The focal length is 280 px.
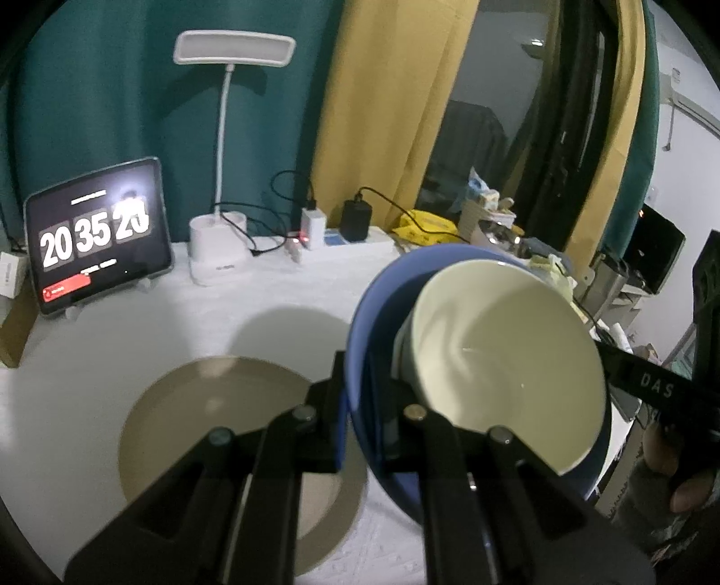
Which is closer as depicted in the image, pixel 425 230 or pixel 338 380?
pixel 338 380

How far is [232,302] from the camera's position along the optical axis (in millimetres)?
337

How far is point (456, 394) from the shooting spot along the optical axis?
143mm

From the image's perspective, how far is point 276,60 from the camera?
25.0cm

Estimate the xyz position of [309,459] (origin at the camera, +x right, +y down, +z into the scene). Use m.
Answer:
(-0.013, 0.046, 0.065)

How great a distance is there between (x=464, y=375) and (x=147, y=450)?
0.255 meters

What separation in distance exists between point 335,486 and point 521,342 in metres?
0.166

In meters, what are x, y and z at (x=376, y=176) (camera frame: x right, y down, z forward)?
(0.033, -0.205, 0.466)

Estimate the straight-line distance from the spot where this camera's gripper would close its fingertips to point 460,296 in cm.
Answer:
6.9

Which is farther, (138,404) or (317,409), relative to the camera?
(138,404)

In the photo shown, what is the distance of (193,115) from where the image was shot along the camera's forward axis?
28.2 cm

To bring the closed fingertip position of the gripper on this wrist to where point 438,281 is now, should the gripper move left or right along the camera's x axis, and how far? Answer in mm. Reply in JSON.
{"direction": "right", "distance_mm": 39}

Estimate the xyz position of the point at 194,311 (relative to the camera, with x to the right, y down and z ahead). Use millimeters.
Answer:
(-209, 26, 308)

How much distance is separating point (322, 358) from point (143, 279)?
27.9cm

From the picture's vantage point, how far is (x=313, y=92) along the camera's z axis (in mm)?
371

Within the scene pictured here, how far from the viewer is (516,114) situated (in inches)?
36.71

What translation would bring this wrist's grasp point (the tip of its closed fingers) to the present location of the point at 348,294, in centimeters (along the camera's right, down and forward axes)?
(-1.4, -2.9, 27.0)

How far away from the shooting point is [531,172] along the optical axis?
0.977m

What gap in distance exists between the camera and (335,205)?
0.479 m

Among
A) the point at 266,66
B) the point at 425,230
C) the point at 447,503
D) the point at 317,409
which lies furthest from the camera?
the point at 425,230

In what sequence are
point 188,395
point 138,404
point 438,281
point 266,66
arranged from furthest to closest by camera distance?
1. point 266,66
2. point 188,395
3. point 138,404
4. point 438,281

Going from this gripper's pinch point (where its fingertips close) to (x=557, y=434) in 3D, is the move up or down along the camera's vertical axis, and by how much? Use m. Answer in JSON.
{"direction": "down", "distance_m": 0.040}

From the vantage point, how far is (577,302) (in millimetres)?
401

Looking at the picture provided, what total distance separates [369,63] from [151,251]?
0.422 m

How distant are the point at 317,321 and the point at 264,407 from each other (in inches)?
5.73

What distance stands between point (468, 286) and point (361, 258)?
349mm

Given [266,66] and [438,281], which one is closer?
[438,281]
